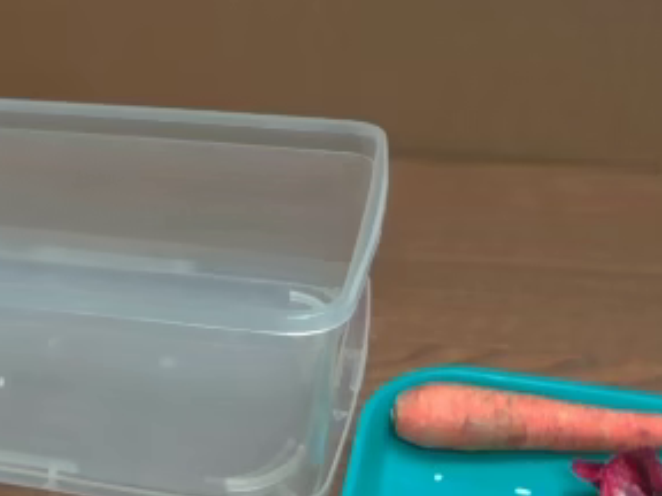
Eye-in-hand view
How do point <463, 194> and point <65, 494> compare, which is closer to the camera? point <65, 494>
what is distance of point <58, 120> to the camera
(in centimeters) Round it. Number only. 41
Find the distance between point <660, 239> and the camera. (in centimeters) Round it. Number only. 51
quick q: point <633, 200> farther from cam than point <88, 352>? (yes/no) Yes.
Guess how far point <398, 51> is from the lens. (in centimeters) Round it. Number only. 58
